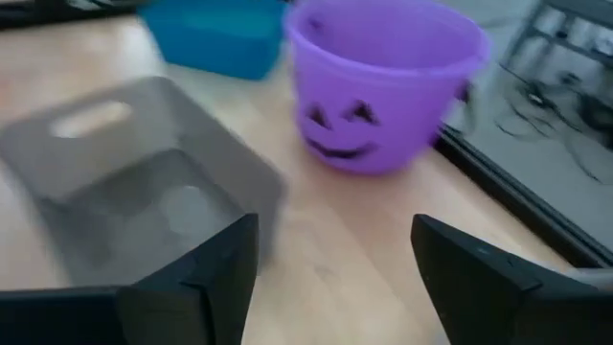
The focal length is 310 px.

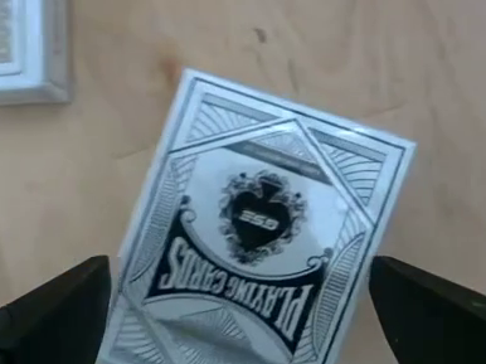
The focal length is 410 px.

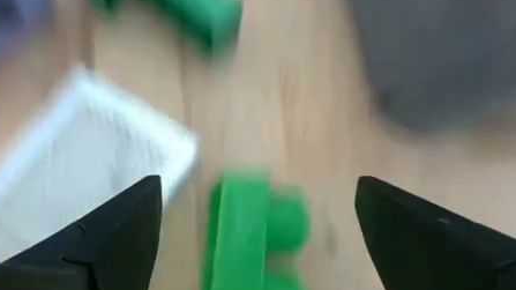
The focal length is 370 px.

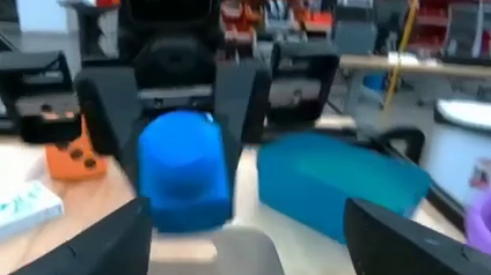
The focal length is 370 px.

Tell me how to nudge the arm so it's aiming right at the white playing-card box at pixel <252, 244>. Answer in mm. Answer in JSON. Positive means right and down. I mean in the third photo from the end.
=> {"right_mm": 3, "down_mm": -5}
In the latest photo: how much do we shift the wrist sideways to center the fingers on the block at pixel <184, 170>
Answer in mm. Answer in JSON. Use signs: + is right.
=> {"right_mm": -20}
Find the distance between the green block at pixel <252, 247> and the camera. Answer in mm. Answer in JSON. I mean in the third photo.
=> {"result_mm": 132}
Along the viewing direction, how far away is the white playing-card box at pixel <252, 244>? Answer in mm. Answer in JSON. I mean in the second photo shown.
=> {"result_mm": 114}
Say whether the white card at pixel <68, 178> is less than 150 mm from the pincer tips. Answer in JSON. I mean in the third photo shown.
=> {"result": true}
